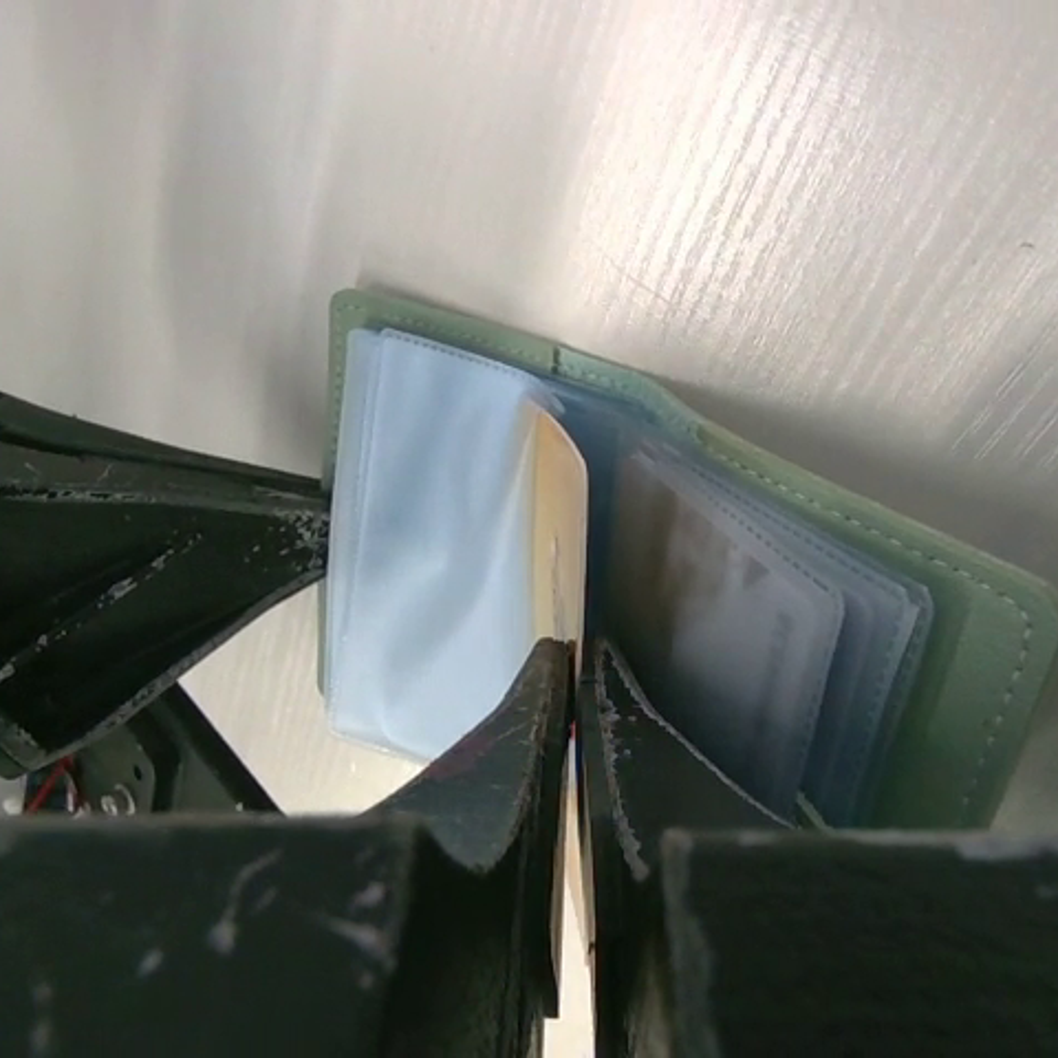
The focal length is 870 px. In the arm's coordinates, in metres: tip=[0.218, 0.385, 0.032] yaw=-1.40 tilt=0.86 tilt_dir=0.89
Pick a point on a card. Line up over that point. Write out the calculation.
Card: at (554, 519)
Spot straight below the gripper: (647, 619)
Error right in the image ~ -0.011 m
Error up in the image ~ 0.021 m
Image right, in the arm's axes = (cos(yaw), sin(yaw)) = (cos(-1.40), sin(-1.40)) = (0.170, -0.985)
Image up, in the arm's axes = (-sin(yaw), cos(yaw)) = (0.985, 0.170)
Move = error right * image right + error up * image up = -0.011 * (0.170, -0.985) + 0.021 * (0.985, 0.170) = (0.019, 0.014) m
Target = tip + move = (0.218, 0.385) + (0.019, 0.014) = (0.237, 0.399) m
Distance to move = sqrt(0.019**2 + 0.014**2) = 0.024 m
Lined up already (within 0.02 m)? 0.024 >= 0.02, so no
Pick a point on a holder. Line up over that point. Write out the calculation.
Holder: at (977, 664)
Spot straight below the gripper: (647, 619)
Error right in the image ~ 0.061 m
Error up in the image ~ 0.011 m (measured parallel to the ground, though from here the point appears below the landing spot)
Image right, in the arm's axes = (cos(yaw), sin(yaw)) = (cos(-1.40), sin(-1.40)) = (0.170, -0.985)
Image up, in the arm's axes = (-sin(yaw), cos(yaw)) = (0.985, 0.170)
Move = error right * image right + error up * image up = 0.061 * (0.170, -0.985) + 0.011 * (0.985, 0.170) = (0.021, -0.058) m
Target = tip + move = (0.218, 0.385) + (0.021, -0.058) = (0.239, 0.327) m
Distance to move = sqrt(0.021**2 + (-0.058)**2) = 0.062 m
Lined up already (within 0.02 m)? 0.062 >= 0.02, so no
